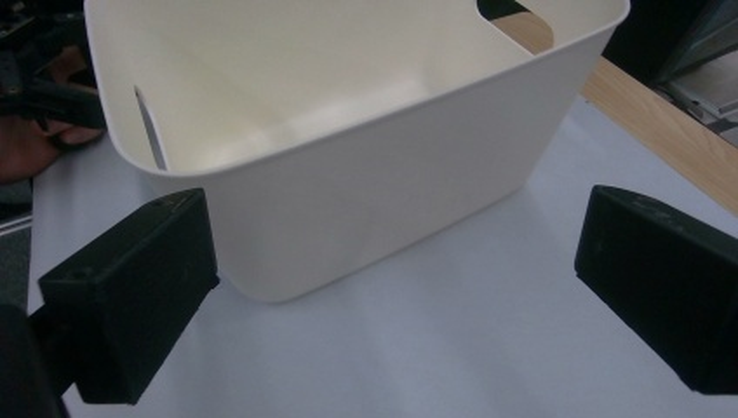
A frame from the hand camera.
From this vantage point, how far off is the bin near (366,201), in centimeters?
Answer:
It's 19.1 cm away.
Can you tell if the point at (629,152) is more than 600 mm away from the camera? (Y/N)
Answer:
N
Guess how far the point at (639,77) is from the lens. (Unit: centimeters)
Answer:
Around 136.2 cm.
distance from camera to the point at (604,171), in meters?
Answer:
It's about 0.317 m away.
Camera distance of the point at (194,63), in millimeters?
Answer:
267 mm or so.
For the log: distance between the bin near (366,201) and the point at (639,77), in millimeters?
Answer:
Best guess: 1607 mm.
